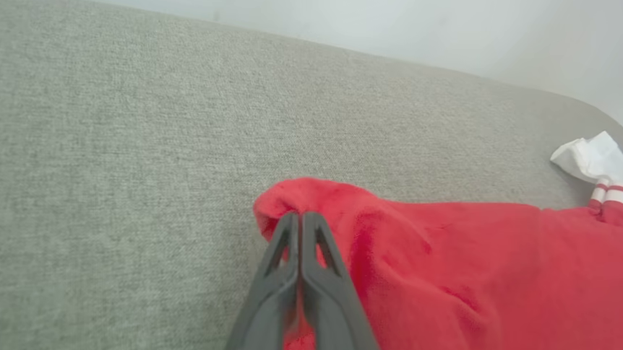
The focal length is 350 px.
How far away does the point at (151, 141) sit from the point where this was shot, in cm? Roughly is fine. That's 14 cm.
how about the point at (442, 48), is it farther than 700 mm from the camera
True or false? False
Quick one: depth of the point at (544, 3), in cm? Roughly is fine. Estimated at 54 cm.
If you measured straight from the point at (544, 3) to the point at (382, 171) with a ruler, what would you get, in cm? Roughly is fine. Close to 53 cm.
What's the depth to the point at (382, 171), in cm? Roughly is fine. Its depth is about 19 cm.
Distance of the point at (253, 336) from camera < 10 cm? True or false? True
